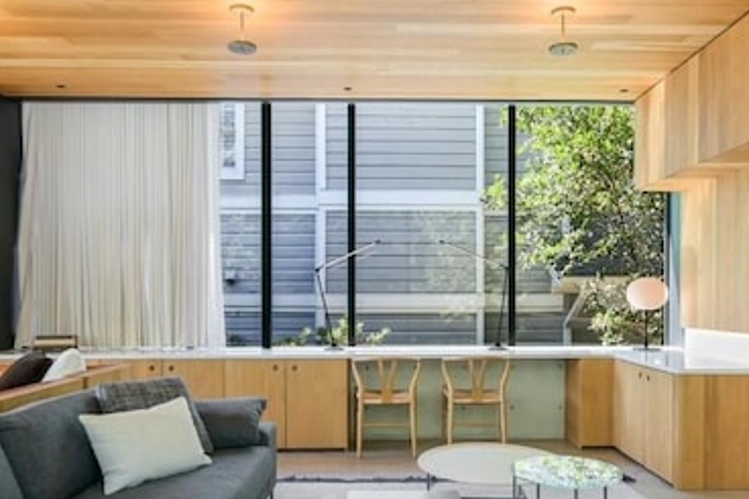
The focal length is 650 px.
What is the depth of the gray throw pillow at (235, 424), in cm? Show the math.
Opposite edges: (196, 408), (266, 408)
Real size: about 34.8 cm
Size in pixels = 266 - 196 = 70 px
Distance from the camera = focal length * real size / size in pixels = 650 * 34.8 / 70 = 323.1 cm
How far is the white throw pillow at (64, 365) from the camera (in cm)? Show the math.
Opposite edges: (42, 381), (86, 368)
Real size: about 25.6 cm
Size in pixels = sqrt((86 - 42)^2 + (381 - 368)^2) = 46 px
Distance from the camera = focal length * real size / size in pixels = 650 * 25.6 / 46 = 361.7 cm
